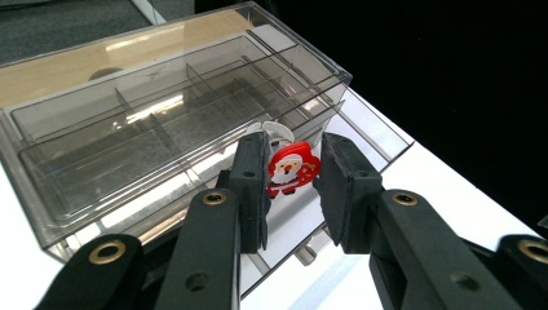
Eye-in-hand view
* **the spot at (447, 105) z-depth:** 890 mm
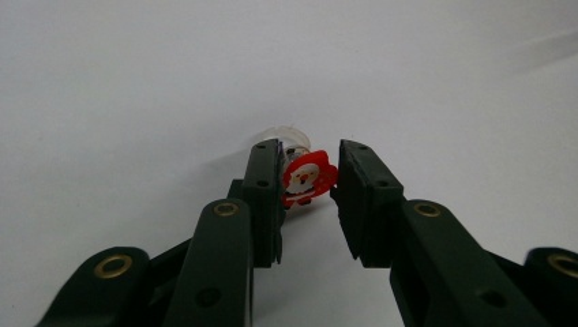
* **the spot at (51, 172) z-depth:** 100 mm
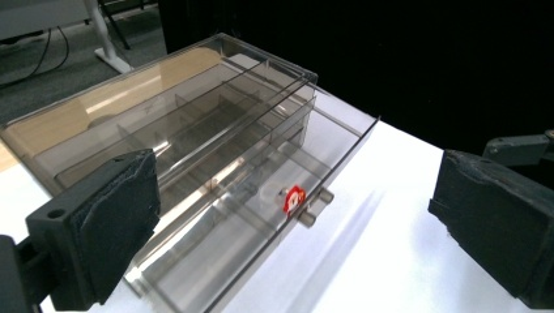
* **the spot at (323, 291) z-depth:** 244 mm
